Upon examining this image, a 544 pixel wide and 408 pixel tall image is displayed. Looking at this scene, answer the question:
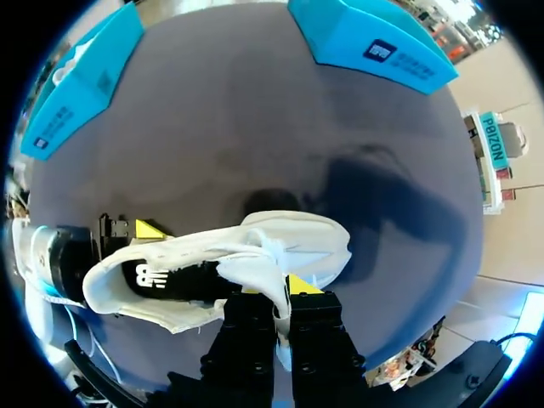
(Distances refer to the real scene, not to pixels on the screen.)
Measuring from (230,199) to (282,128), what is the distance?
0.12m

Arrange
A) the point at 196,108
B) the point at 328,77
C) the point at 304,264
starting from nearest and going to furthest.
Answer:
the point at 304,264 < the point at 196,108 < the point at 328,77

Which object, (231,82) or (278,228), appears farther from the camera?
(231,82)

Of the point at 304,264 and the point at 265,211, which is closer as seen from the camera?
the point at 304,264

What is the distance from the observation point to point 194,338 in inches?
7.57

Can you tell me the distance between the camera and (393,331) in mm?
252

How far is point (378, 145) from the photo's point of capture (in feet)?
0.83

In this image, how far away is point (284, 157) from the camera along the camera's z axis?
226 mm

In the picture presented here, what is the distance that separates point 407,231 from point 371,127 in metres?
0.19

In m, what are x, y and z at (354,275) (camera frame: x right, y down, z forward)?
(0.105, 0.099, 0.238)

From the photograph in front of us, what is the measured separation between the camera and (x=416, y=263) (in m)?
0.26

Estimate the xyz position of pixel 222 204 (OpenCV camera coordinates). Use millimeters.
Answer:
(-76, -6, 210)

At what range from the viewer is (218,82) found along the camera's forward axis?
0.21 meters

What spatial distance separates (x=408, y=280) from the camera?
0.850 ft

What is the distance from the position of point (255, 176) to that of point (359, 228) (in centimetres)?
16.2

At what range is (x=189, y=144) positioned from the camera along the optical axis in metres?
0.20

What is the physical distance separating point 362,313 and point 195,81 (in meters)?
0.47

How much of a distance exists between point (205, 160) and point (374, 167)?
246 mm

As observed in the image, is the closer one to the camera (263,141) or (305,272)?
(305,272)

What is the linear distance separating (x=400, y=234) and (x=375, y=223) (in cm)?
6.4

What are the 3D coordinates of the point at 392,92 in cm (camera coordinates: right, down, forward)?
(23.3, -25.1, 27.2)

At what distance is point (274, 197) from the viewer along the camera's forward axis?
22.2cm

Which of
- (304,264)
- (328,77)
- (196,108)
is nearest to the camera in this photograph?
(304,264)
